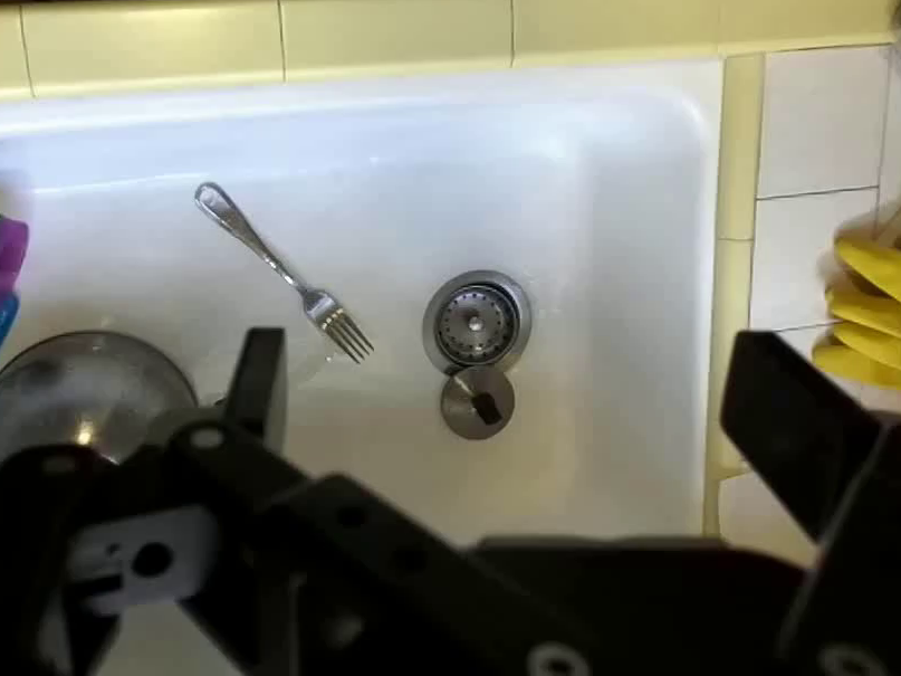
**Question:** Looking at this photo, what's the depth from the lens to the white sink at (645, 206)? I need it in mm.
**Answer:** 723

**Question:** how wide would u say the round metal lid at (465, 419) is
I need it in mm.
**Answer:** 74

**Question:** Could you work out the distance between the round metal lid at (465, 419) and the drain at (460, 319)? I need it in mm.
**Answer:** 101

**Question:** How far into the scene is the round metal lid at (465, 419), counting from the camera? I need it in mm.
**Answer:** 806

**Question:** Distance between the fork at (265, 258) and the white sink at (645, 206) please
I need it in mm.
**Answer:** 340

